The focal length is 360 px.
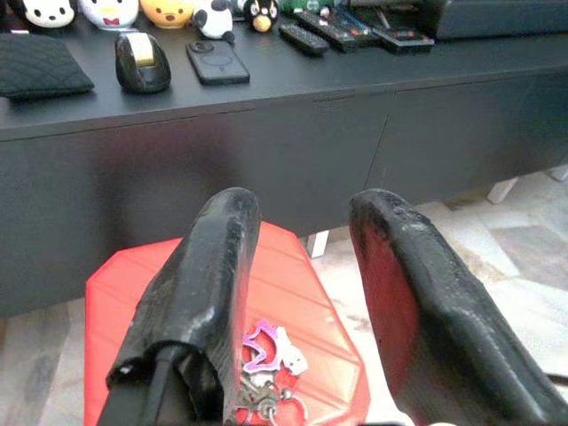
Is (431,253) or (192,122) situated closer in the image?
(431,253)

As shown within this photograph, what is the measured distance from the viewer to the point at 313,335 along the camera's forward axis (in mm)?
378

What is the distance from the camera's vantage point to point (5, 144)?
41.5cm

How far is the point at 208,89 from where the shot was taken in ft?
1.698

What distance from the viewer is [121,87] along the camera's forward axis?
497 mm

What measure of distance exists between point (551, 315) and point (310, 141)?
86.7 centimetres

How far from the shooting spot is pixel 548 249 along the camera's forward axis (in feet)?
3.725

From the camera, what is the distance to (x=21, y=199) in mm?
465

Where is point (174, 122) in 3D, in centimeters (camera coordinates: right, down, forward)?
(-14.7, -11.3, 48.5)

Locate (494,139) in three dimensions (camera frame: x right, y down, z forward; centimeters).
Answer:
(50.1, -15.8, 84.3)

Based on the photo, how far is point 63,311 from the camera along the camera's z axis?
857 mm

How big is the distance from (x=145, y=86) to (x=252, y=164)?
0.194m

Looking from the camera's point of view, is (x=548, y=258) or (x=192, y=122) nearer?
(x=192, y=122)

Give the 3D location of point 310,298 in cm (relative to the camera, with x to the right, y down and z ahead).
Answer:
(3.1, 10.6, 41.1)

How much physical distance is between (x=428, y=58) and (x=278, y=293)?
570 millimetres

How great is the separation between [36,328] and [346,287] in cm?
76.1

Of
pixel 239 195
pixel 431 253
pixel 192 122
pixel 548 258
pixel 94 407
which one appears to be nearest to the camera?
pixel 431 253

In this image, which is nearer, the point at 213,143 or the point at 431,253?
the point at 431,253

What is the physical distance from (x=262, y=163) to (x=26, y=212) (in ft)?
1.118

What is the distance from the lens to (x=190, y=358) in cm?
6.0

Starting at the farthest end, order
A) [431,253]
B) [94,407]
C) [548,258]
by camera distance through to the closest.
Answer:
[548,258] > [94,407] > [431,253]

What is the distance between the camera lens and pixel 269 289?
416 millimetres

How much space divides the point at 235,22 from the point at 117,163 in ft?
1.406
